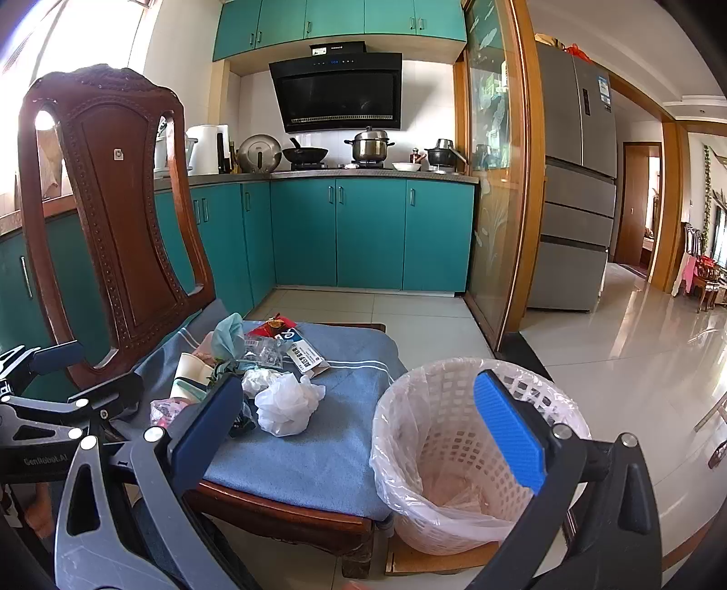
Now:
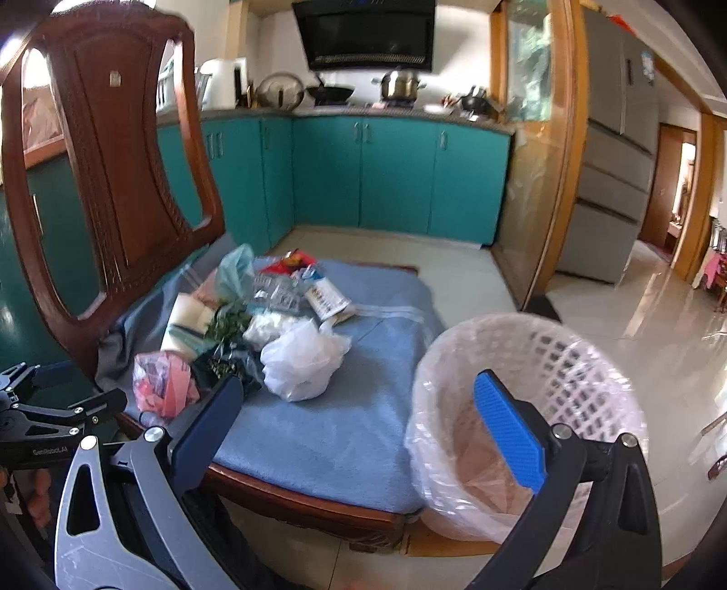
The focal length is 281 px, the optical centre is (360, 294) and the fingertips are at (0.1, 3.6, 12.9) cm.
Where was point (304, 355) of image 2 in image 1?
[288, 399]
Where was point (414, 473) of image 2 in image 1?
[377, 484]
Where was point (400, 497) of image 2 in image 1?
[369, 504]
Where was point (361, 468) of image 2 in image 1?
[336, 483]
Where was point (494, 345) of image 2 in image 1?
[447, 385]
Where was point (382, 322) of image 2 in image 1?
[352, 373]
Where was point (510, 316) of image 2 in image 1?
[459, 359]
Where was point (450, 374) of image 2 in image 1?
[408, 411]
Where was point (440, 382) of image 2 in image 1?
[398, 418]
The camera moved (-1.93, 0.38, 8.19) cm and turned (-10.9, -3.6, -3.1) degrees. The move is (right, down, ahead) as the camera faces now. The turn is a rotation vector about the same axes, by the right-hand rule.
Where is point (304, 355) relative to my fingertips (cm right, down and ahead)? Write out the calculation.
In image 1: (288, 399)
Lens distortion: too large to triangulate
Depth by eye ≈ 24.6 cm
Right of the camera ≈ -5.0 cm
Down from the camera ≈ 5.5 cm
From the fingertips = (right, down, depth) - fingertips = (-5.0, 5.5, 24.6) - (0.1, 3.6, 12.9) = (-5.1, 1.9, 11.7) cm
If I closed now, would that point be between the fingertips? no
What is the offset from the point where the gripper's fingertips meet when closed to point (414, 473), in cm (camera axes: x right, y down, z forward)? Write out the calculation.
In image 1: (377, 484)
Lens distortion: too large to triangulate
Depth by eye ≈ 18.6 cm
Right of the camera ≈ 4.3 cm
Down from the camera ≈ 14.1 cm
From the fingertips = (right, down, depth) - fingertips = (4.3, 14.1, 18.6) - (0.1, 3.6, 12.9) = (4.2, 10.5, 5.7) cm
If I closed now, would that point be between the fingertips? no
